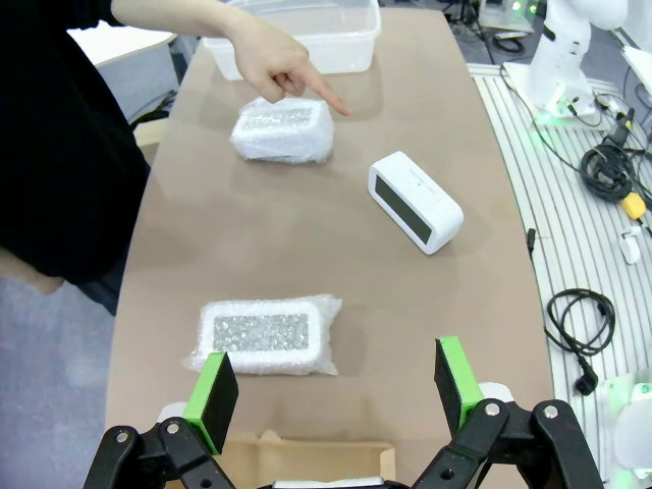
how far the spot at pixel [554, 243] from the spot at pixel [274, 38]
Report lengths in meters. Reply in plain English.
=> roughly 0.603 meters
Can you measure the spot at pixel [306, 409] to the spot at pixel [216, 254], in meters? Reply in plain English.
=> Approximately 0.246 meters.
From this vantage point, how far off is the spot at pixel [281, 294], in meters? Reply in plain English.
=> It's about 0.478 meters away.
How far does the camera sit from the spot at pixel [248, 269], in meters? Reply in plain English.
=> I'd say 0.497 meters.
How far from the spot at pixel [248, 269] is the spot at pixel [538, 39], in meters? Reply in plain English.
=> Looks like 2.930 meters.
camera to the spot at pixel [538, 39] distance pls
Report lengths in meters. Reply in plain English.
=> Roughly 2.199 meters from the viewpoint.
What depth would a depth sensor at the camera report for the spot at pixel [274, 38], in meters? Reply in plain English.
=> Around 0.390 meters.
